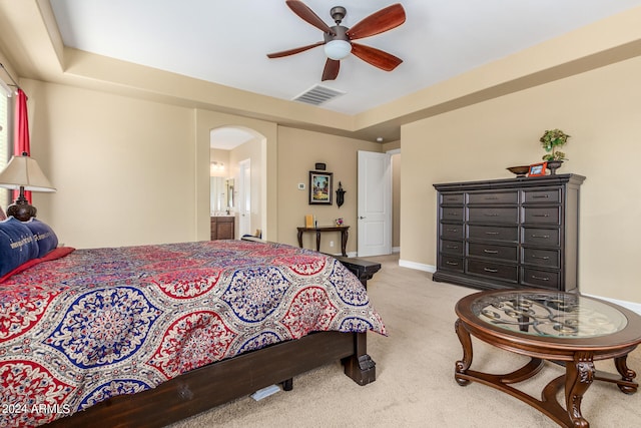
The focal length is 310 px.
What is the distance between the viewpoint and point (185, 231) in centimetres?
461

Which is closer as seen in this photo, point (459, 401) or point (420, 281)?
point (459, 401)

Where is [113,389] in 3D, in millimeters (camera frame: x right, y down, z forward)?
(-775, 656, 1162)

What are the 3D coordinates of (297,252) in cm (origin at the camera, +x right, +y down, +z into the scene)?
(-15, 26, 209)

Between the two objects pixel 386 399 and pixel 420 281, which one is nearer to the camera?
pixel 386 399

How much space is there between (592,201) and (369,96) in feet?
10.4

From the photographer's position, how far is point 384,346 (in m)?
2.37

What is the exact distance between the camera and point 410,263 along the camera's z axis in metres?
5.49

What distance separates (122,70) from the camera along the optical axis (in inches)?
147

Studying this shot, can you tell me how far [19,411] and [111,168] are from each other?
3779 mm

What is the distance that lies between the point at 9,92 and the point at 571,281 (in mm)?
6235

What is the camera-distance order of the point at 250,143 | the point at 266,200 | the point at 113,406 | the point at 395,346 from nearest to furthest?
1. the point at 113,406
2. the point at 395,346
3. the point at 266,200
4. the point at 250,143

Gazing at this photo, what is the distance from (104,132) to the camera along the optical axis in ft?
13.3

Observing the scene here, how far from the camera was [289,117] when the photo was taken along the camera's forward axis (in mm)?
5145

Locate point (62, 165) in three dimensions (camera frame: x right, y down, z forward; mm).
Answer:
(-3156, -588, 3797)

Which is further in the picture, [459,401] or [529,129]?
[529,129]

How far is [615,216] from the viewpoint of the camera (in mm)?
3275

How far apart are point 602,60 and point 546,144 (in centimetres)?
92

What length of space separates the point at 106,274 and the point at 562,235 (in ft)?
12.8

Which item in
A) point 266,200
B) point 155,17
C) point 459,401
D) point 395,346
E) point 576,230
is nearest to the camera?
point 459,401

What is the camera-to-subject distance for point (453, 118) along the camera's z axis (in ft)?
15.7

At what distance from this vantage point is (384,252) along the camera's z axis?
684 cm

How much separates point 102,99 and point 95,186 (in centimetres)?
113
